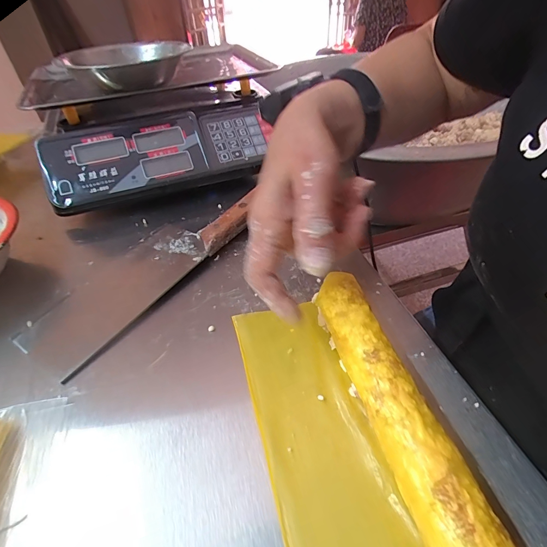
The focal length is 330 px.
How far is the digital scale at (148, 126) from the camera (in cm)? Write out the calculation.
Opposite edges: (35, 144), (266, 92)
Actual span ≈ 33.2 cm
Span in pixels = sqrt((266 - 35)^2 + (144 - 92)^2) = 237 px
Depth = focal length * actual span / span in pixels = 330 * 33.2 / 237 = 46.2 cm
